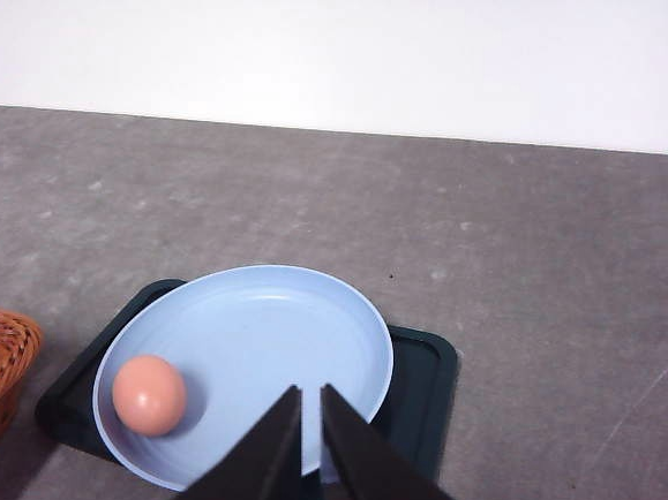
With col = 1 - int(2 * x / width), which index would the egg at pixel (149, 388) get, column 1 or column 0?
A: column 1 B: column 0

A

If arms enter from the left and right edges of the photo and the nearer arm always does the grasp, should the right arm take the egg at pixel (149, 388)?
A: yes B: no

B

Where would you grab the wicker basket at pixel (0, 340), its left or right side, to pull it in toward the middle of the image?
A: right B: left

A

